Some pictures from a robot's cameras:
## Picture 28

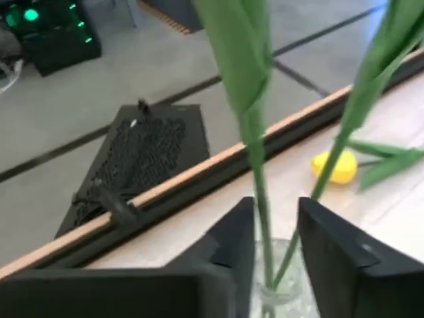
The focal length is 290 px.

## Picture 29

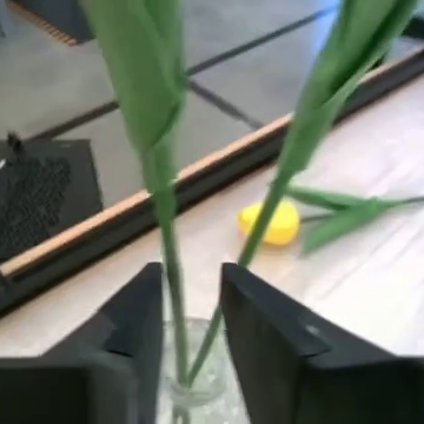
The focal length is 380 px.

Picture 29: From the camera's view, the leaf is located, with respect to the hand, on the right.
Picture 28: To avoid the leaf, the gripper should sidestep left.
